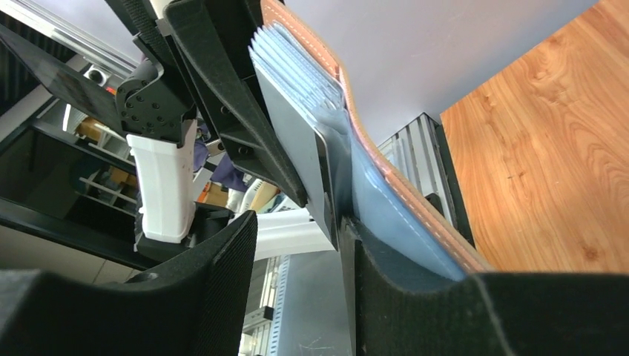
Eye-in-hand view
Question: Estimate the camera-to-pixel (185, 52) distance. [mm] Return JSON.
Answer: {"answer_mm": 164}

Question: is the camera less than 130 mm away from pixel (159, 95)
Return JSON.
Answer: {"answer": false}

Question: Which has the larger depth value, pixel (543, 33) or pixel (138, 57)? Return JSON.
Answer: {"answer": "pixel (138, 57)"}

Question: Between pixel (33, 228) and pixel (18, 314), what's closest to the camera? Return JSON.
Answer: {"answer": "pixel (18, 314)"}

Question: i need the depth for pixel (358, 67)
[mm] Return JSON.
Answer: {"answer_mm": 603}

